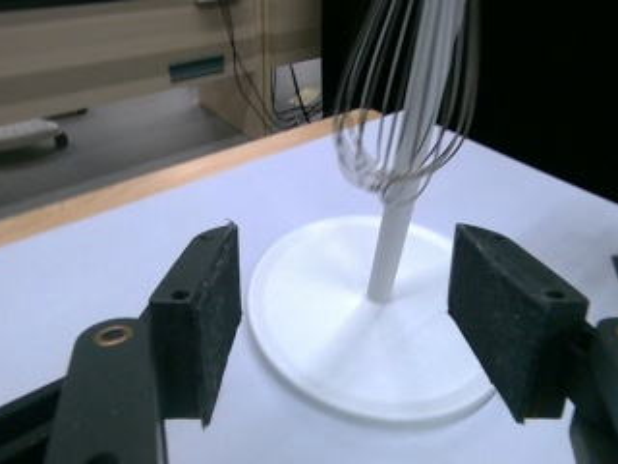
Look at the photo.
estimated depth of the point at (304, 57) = 180 centimeters
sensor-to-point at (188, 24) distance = 143 centimeters
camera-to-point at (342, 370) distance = 29 centimeters
